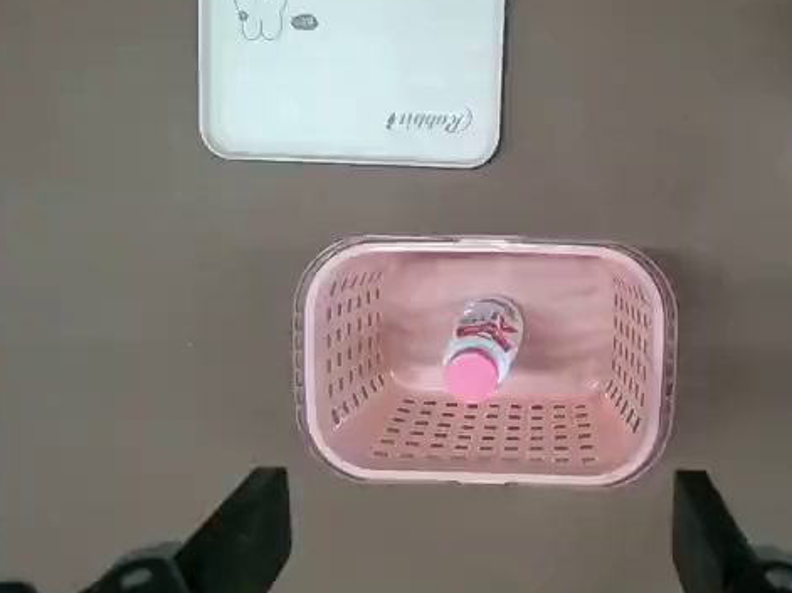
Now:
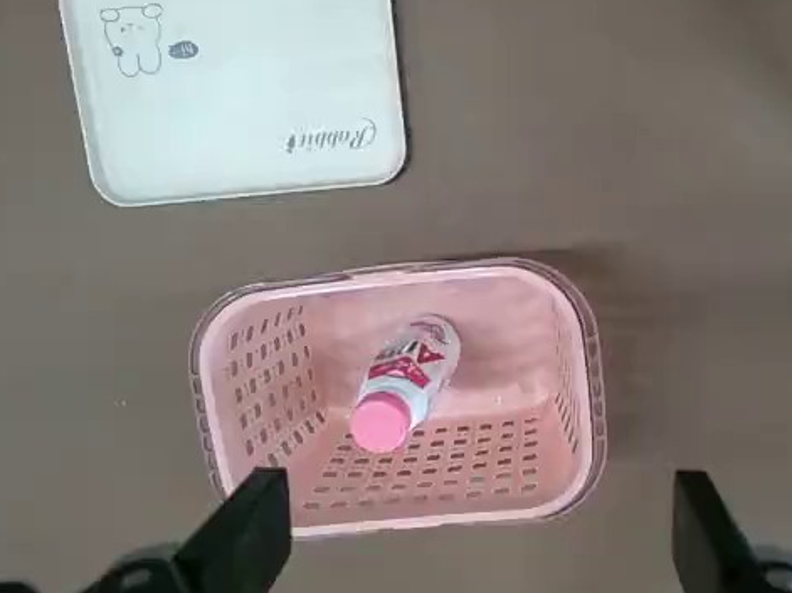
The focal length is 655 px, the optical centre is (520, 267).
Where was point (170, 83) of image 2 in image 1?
[287, 50]
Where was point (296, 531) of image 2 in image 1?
[366, 473]
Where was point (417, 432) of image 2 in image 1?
[471, 405]
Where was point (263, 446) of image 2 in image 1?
[340, 392]
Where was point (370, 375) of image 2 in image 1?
[459, 334]
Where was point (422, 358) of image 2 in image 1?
[503, 328]
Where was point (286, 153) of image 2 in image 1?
[385, 129]
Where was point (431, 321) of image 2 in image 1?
[501, 301]
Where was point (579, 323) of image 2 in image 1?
[661, 303]
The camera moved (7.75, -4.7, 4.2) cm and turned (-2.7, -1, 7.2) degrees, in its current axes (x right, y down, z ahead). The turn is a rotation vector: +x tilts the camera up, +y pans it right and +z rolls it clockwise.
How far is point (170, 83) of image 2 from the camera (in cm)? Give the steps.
Match in image 1: (287, 50)
Lens distortion: small
With the camera's turn undone = (287, 50) rotated by (2.7, 1, -7.2) degrees = (269, 48)
Shift in x = 269 - 170 = 99 px
Pixels from centre = 269 - 520 = -251 px
Depth = (focal length × move right - pixels from centre × move ahead) / shift = (655 × 7.75 - (-251) × 4.2) / 99 = (5076.25 - (-1054.2)) / 99 = 6130.45 / 99 = 61.9 cm
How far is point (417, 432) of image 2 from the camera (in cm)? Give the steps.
Match in image 1: (471, 405)
Lens distortion: small
With the camera's turn undone = (471, 405) rotated by (2.7, 1, -7.2) degrees = (498, 377)
Shift in x = 498 - 417 = 81 px
Pixels from centre = 498 - 520 = -22 px
Depth = (focal length × move right - pixels from centre × move ahead) / shift = (655 × 7.75 - (-22) × 4.2) / 81 = (5076.25 - (-92.4)) / 81 = 5168.65 / 81 = 63.8 cm
